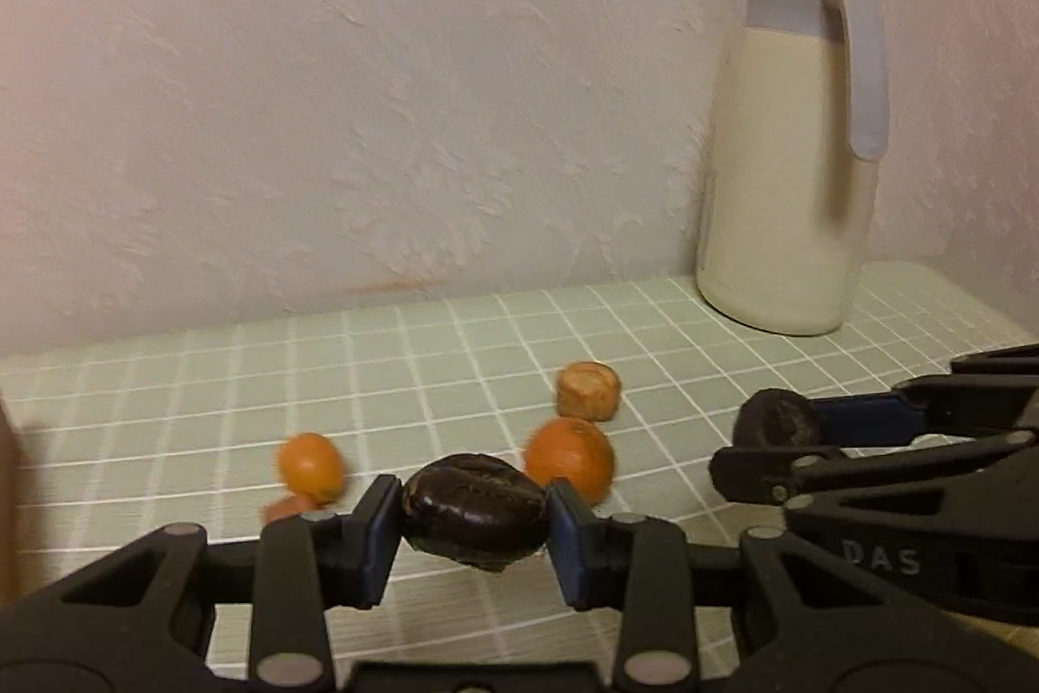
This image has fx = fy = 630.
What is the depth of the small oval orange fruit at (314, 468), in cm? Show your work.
Real size ≈ 3.2 cm
Opposite edges: (279, 481), (344, 459)
Apparent size = √((344 − 279)² + (481 − 459)²) = 69 px
Distance from the camera = focal length × real size / apparent size = 630 × 3.2 / 69 = 29.2 cm
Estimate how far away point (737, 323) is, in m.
0.443
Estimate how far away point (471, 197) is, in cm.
46.4
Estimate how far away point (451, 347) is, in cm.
41.0
